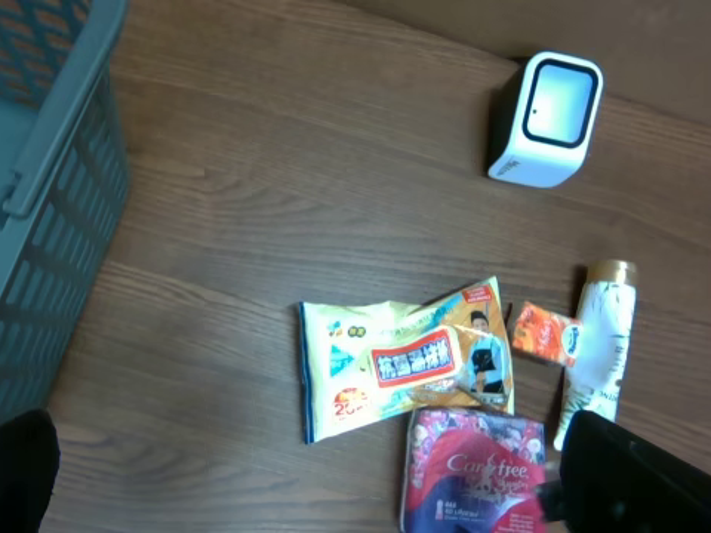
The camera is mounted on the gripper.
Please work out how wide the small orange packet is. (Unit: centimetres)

I'd put it at 5.2cm.

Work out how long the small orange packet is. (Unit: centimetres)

I'd put the small orange packet at 7.6cm.

